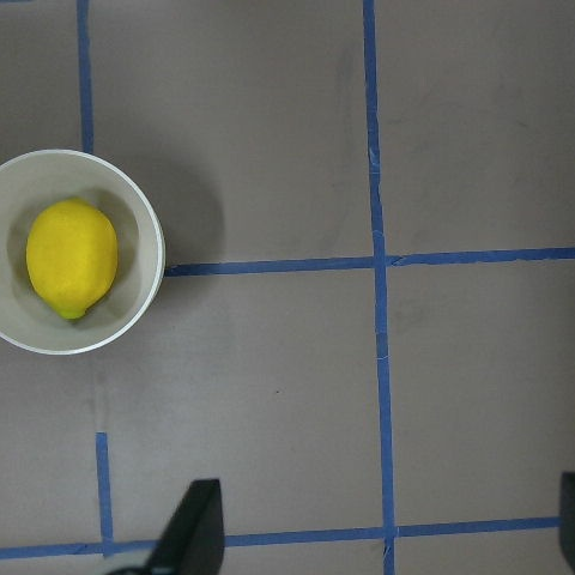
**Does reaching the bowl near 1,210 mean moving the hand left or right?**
left

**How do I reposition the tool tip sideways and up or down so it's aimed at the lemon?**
left: 21.9 cm, up: 6.4 cm

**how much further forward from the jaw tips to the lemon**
26.5 cm

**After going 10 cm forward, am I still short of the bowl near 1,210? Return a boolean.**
true

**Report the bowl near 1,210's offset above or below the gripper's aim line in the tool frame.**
up: 8.7 cm

